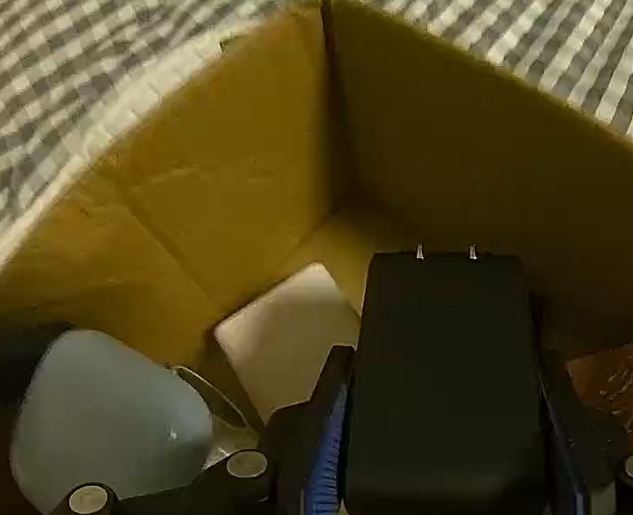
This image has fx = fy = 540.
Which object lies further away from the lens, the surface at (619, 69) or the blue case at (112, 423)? The surface at (619, 69).
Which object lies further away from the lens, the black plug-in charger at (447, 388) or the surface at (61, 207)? The surface at (61, 207).
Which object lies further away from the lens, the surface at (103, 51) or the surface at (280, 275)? The surface at (103, 51).
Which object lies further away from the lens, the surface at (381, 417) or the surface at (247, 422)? The surface at (247, 422).
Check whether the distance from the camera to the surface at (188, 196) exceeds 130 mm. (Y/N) Y.
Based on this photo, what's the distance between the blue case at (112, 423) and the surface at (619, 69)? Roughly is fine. 279 mm.
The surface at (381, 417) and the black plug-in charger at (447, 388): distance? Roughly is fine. 14 mm.
